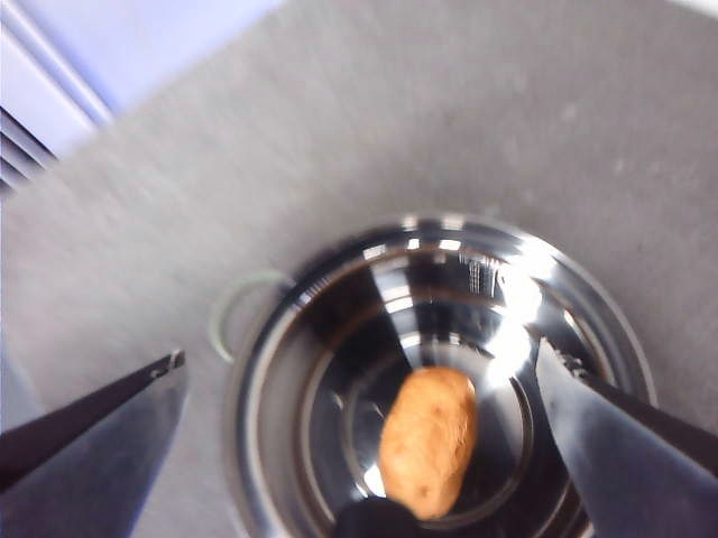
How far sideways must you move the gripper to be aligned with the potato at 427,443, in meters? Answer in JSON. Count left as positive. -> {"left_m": -0.04}
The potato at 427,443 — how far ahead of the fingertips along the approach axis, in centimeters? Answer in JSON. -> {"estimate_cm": 13}
